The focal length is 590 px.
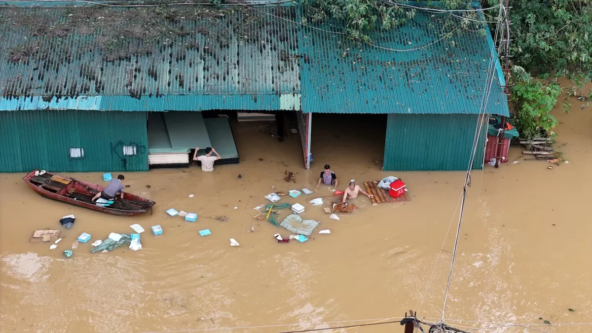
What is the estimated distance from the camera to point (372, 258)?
12391mm

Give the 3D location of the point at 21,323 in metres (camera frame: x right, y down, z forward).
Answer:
(-4.82, 2.76, 10.39)

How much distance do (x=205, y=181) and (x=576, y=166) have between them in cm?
995

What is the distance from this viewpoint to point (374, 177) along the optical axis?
50.3 ft

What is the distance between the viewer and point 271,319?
35.3 ft

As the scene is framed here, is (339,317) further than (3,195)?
No

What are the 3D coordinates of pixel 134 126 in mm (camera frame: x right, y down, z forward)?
(-4003, -1002, 14672)

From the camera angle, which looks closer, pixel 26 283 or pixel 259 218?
pixel 26 283

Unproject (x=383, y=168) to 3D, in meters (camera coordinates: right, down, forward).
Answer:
(2.28, 0.06, 15.53)

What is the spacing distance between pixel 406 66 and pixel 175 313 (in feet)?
27.3

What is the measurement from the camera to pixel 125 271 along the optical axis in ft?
38.4

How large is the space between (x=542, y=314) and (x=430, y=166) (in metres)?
5.34

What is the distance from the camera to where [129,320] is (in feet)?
34.6

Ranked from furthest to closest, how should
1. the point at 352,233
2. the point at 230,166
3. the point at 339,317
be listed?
the point at 230,166
the point at 352,233
the point at 339,317

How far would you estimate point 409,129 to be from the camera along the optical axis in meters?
15.0

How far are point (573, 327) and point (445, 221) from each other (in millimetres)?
3647

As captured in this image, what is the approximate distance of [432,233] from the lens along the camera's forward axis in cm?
1323

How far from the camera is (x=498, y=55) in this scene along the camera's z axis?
15.3 m

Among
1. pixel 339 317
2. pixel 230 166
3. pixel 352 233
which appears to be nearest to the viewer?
pixel 339 317

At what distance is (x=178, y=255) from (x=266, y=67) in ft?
17.5

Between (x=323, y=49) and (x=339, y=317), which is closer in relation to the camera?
(x=339, y=317)

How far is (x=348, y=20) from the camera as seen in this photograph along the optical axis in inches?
603

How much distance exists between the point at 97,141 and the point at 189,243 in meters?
4.08
